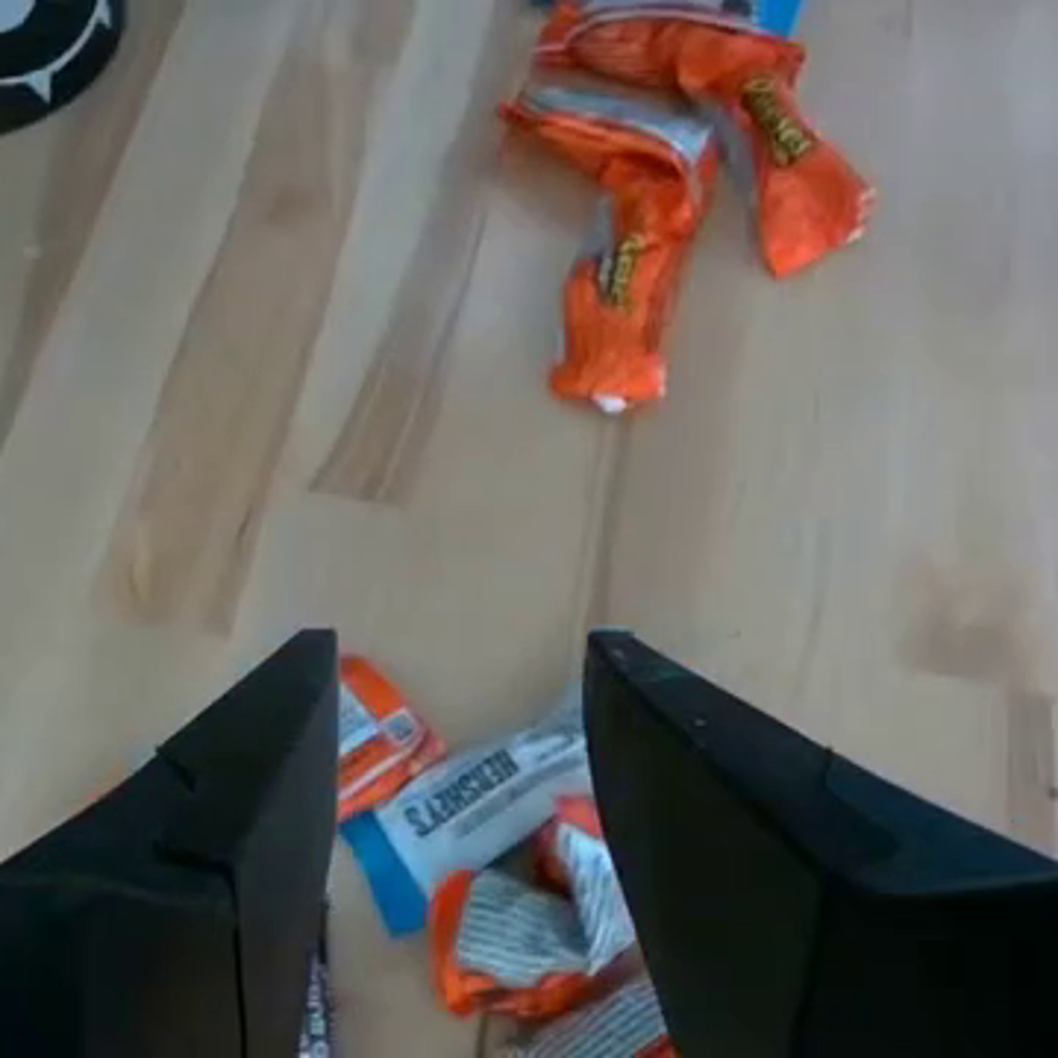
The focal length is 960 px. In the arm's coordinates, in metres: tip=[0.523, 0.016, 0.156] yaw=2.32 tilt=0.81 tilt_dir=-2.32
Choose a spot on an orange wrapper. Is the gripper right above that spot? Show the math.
Orange wrapper: pixel (630, 142)
Going straight down, the gripper lands at: (485, 846)
Gap right in the picture ≈ 0.052 m
Gap up in the picture ≈ 0.201 m
Picture right, in the arm's axes = (cos(yaw), sin(yaw)) = (cos(2.32), sin(2.32)) = (-0.681, 0.732)
Picture up, in the arm's axes = (-sin(yaw), cos(yaw)) = (-0.732, -0.681)
Move = gap right · picture right + gap up · picture up = 0.052 · (-0.681, 0.732) + 0.201 · (-0.732, -0.681) = (-0.183, -0.099) m
New position = tip + move = (0.523, 0.016) + (-0.183, -0.099) = (0.340, -0.083) m
Distance to move = √((-0.183)² + (-0.099)²) = 0.208 m
Lined up (within 0.02 m)? 0.208 ≥ 0.02, so no
